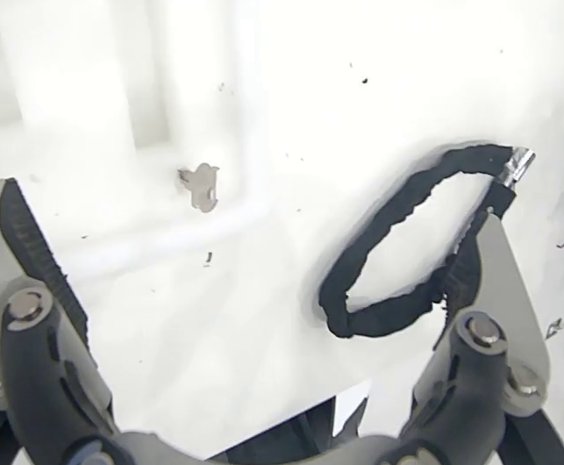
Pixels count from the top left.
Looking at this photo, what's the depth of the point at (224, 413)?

37.8 cm

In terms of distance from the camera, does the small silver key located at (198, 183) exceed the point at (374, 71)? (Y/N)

N

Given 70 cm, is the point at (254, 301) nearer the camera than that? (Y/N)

Y

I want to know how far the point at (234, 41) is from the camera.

23.6 cm

